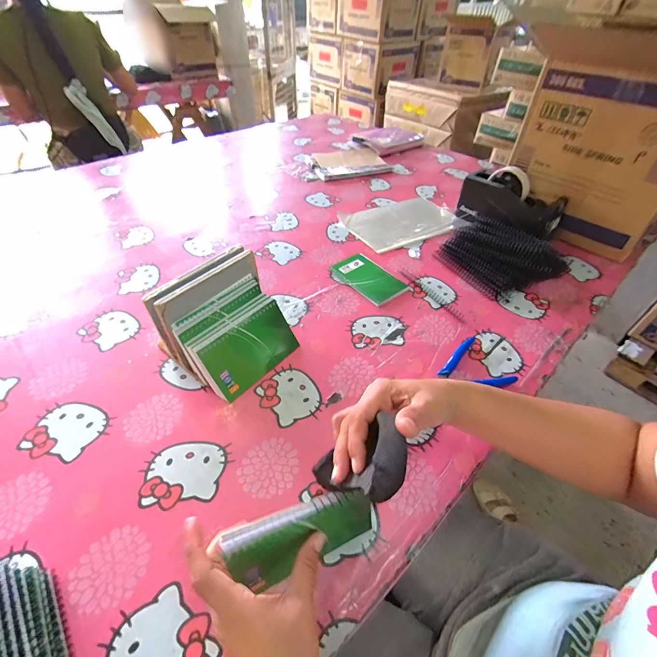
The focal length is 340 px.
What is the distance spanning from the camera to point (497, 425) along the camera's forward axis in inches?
12.86

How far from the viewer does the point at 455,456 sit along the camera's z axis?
395mm

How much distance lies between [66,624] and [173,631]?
89mm

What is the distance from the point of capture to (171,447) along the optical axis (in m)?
0.392

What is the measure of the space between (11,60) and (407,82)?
1.954 m

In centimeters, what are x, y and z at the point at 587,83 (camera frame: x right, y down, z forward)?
(45.0, -42.6, 59.0)

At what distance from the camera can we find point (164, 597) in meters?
0.297

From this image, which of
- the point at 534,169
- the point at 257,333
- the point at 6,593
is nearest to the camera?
the point at 6,593

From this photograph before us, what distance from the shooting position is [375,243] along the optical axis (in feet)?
2.315

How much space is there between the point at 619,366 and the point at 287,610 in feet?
5.850

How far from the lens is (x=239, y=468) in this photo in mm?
378

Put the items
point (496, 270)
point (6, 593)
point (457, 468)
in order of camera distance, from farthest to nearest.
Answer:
point (496, 270)
point (457, 468)
point (6, 593)

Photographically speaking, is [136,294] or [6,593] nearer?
[6,593]

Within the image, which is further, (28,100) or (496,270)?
(28,100)

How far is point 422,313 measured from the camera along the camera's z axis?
560mm

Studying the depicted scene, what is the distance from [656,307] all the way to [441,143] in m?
1.466

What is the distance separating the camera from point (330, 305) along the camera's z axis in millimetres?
568

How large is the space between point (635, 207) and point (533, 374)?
40.8 cm

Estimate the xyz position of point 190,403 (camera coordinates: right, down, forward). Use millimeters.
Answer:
(-175, 95, 431)

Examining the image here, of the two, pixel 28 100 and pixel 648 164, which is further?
pixel 28 100

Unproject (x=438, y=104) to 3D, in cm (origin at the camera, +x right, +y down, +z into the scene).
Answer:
(65.4, -132.9, 201.5)

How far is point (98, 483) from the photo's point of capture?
0.363 m

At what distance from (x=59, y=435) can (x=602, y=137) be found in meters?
0.931
